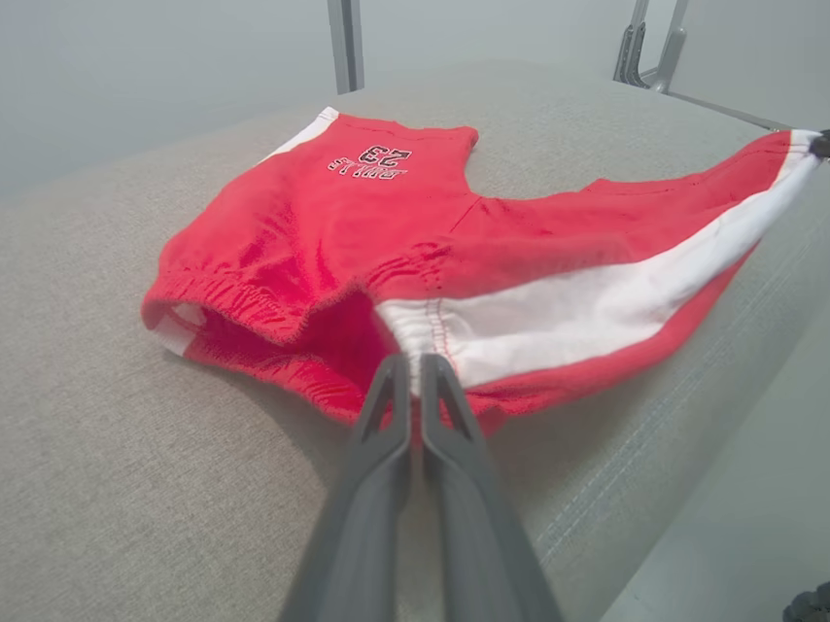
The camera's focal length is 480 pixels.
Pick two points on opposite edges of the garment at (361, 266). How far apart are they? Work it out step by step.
True size ≈ 26.0 cm
Endpoints: (161, 257), (726, 284)
Size in the image = √((726 - 161)² + (284 - 257)²) = 566 px
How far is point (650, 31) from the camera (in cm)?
130.6
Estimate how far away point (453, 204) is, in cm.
32.2
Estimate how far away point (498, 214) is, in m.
0.31
